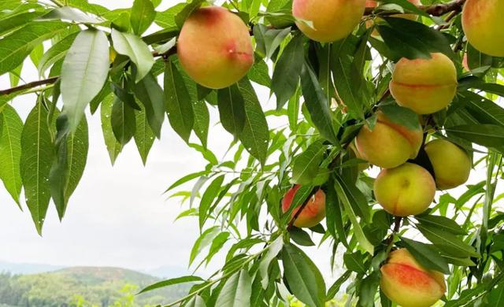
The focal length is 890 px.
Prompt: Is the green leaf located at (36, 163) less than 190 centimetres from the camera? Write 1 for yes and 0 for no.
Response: 1

